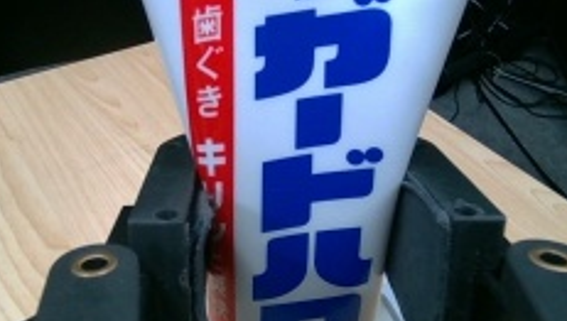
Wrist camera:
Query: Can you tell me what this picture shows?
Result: A white tube with blue and red Japanese lettering areas is held upright between two black gripper jaws, with a light wood-grain surface behind it.
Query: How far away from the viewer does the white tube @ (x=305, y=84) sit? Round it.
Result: I'd estimate 0.07m.
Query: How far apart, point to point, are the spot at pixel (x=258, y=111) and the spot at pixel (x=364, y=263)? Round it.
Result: roughly 0.03m
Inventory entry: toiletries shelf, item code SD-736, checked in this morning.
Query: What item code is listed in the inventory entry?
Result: SD-736
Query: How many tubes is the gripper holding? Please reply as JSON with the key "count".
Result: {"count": 1}
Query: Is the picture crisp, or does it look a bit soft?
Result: A bit soft and low-resolution
